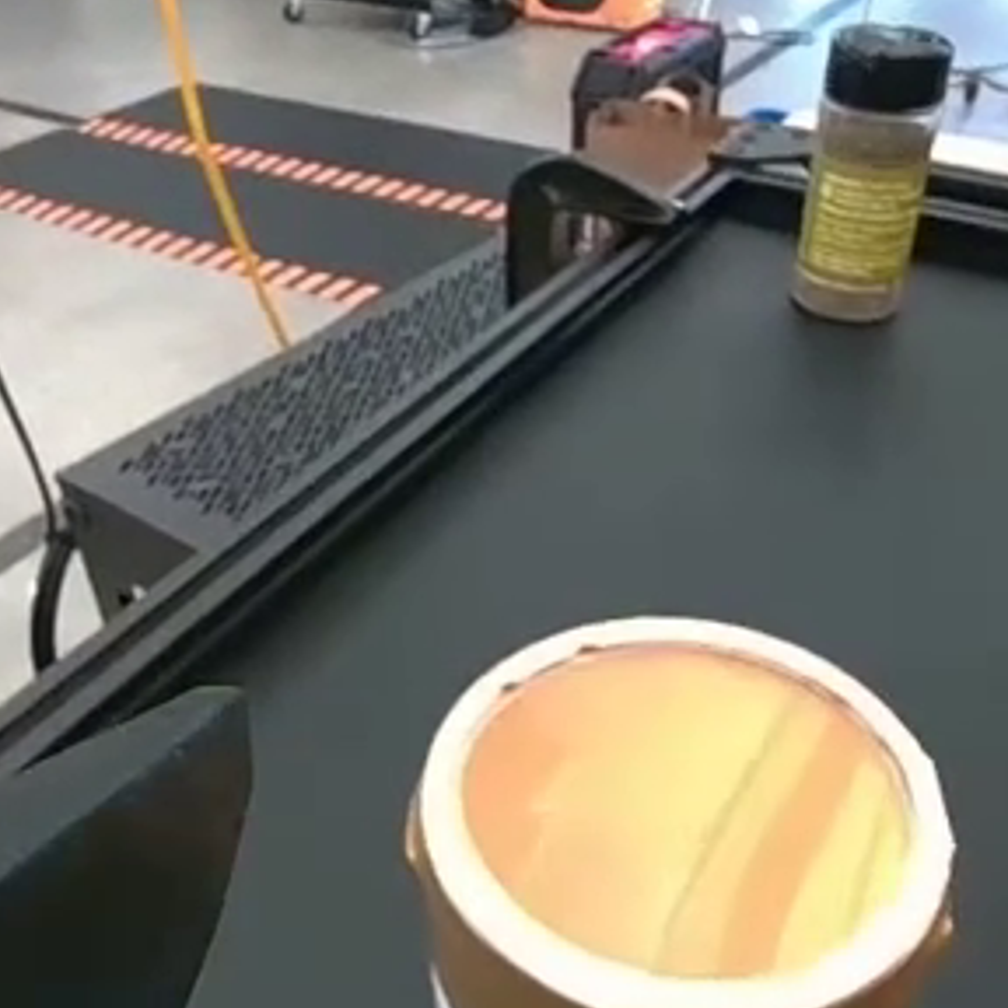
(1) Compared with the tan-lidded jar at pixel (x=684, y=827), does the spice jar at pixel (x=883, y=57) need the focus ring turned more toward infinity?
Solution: yes
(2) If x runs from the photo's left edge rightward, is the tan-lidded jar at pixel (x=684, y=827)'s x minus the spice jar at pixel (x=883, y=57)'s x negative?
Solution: yes
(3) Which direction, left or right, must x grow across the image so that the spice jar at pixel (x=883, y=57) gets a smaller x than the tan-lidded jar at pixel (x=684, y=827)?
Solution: left
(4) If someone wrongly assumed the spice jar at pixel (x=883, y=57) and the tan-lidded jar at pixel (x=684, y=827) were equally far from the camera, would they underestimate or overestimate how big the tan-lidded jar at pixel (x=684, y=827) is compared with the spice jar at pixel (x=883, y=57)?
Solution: overestimate
